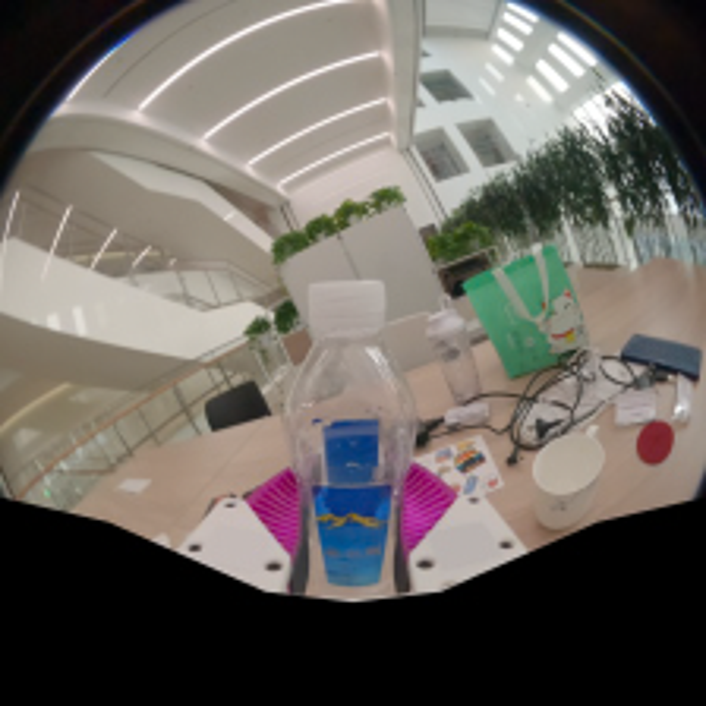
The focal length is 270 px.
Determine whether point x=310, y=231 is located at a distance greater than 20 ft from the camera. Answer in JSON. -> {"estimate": false}
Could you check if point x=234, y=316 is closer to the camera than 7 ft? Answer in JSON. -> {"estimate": false}
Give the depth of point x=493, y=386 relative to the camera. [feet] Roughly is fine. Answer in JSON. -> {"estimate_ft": 2}
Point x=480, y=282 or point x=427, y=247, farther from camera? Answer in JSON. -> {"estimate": "point x=427, y=247"}
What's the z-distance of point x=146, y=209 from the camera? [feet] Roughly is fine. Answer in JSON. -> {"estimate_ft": 11}
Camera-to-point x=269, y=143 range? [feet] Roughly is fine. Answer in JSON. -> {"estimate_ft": 17}
